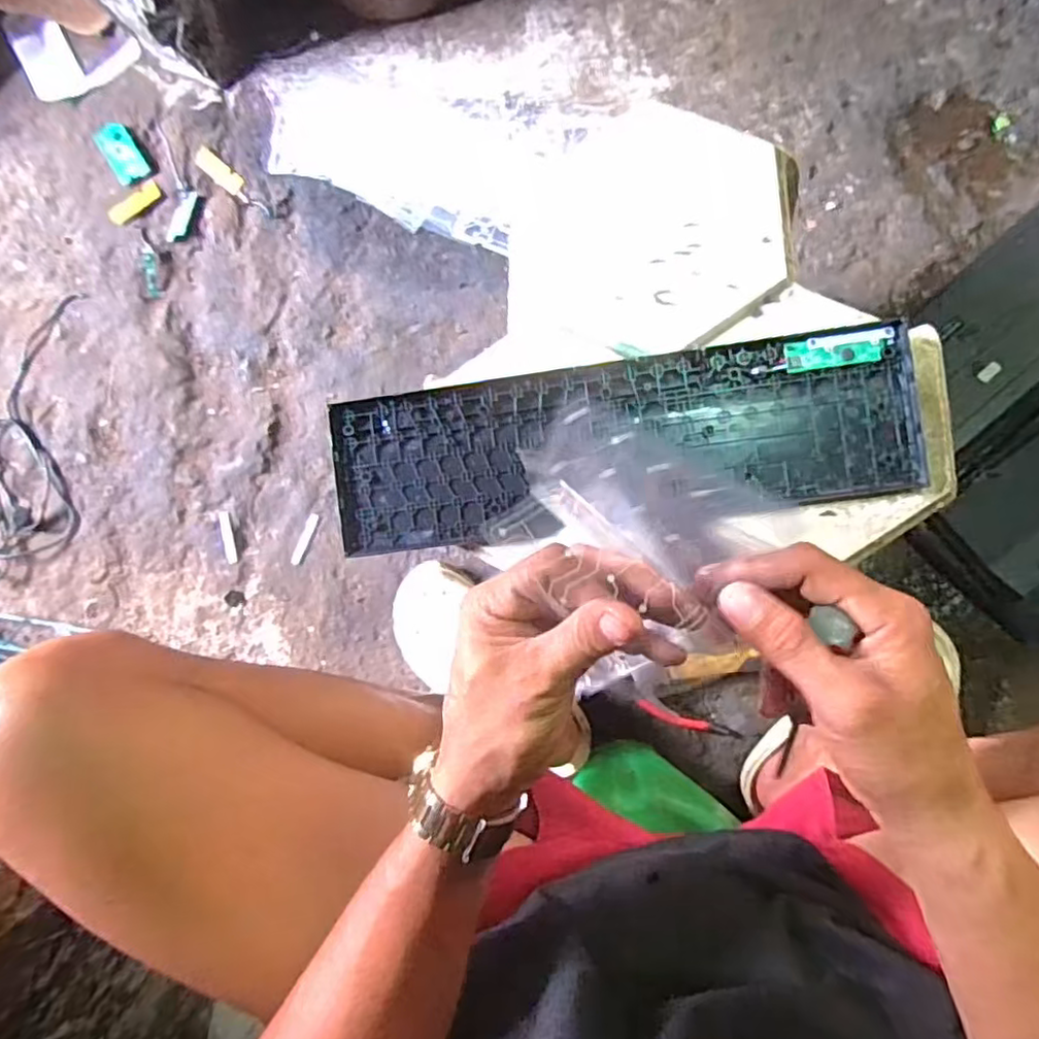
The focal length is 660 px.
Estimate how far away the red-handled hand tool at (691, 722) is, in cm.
70.7
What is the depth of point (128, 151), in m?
0.83
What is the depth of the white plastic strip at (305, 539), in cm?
77.0
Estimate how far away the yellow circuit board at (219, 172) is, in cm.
83.6
